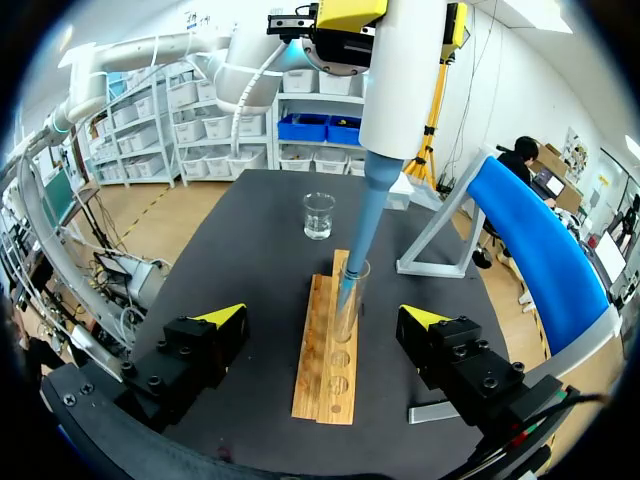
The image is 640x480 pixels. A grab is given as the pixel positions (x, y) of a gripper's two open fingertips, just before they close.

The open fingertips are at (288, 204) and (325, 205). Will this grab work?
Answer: No

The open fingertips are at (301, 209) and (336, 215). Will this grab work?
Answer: Yes

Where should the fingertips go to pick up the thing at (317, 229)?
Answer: [[298, 212], [338, 214]]

